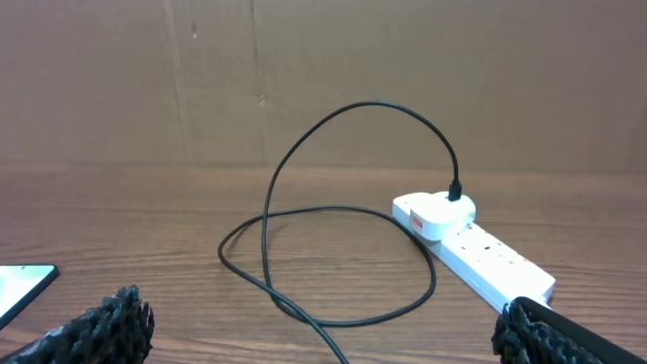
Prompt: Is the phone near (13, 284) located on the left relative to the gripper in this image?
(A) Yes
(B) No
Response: A

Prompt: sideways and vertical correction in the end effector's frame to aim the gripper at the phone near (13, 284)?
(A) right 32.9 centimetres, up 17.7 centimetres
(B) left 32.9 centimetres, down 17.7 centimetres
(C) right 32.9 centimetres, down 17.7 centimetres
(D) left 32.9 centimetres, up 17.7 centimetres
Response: B

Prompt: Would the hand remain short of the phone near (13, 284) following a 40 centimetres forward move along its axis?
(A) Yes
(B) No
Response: B

